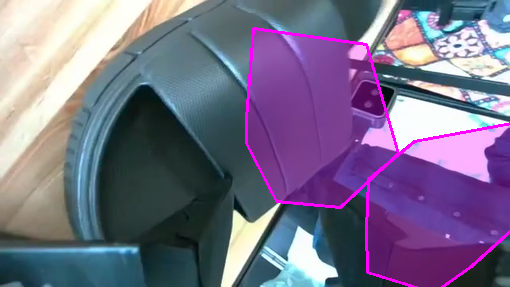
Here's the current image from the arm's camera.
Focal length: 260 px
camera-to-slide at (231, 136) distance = 4 inches.
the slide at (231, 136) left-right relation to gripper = Left.
